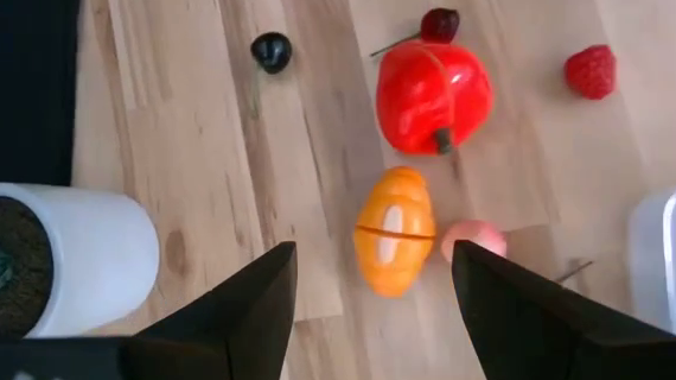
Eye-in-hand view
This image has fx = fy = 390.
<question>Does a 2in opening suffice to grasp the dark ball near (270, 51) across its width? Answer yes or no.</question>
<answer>yes</answer>
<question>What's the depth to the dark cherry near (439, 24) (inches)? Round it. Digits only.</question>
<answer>8</answer>
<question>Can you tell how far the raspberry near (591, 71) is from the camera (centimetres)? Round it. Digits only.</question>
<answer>19</answer>
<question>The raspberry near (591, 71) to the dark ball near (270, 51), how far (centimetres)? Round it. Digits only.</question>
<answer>18</answer>
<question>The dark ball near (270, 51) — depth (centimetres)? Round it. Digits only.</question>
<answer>23</answer>
